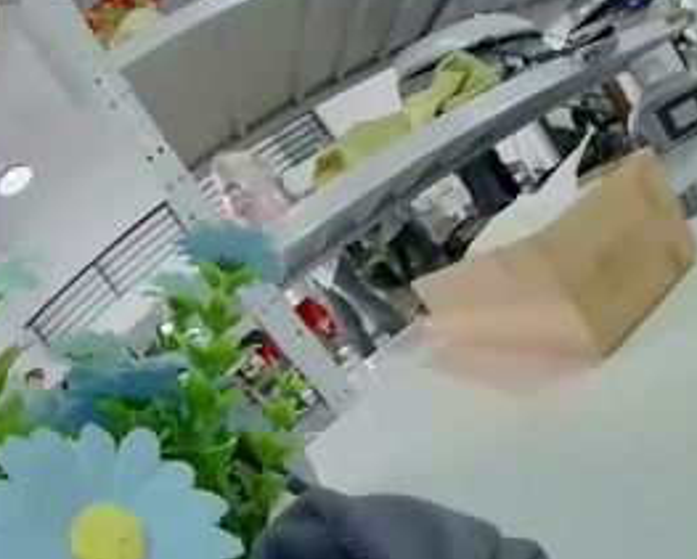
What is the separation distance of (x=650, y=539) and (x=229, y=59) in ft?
3.491

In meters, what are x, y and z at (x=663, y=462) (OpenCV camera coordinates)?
(0.119, 0.066, 0.110)

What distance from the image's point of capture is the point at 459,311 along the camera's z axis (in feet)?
1.149

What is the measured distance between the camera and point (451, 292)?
33.9cm

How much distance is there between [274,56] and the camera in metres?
1.014

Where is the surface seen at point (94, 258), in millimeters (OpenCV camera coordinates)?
(-4171, -484, 6442)

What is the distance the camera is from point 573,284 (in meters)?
0.196

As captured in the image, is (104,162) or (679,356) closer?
(679,356)

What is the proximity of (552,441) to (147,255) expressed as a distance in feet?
24.357

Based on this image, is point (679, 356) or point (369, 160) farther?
point (369, 160)

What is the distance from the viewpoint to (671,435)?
117 mm

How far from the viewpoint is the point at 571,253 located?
0.649 feet

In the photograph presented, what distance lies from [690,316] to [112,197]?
24.913ft

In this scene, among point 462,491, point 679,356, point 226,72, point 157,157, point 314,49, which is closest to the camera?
point 679,356

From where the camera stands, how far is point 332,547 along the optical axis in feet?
0.279

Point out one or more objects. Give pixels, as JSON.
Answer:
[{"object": "daisy", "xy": [102, 544]}]

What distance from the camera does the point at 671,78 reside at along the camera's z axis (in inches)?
47.24

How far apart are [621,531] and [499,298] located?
18.3 centimetres
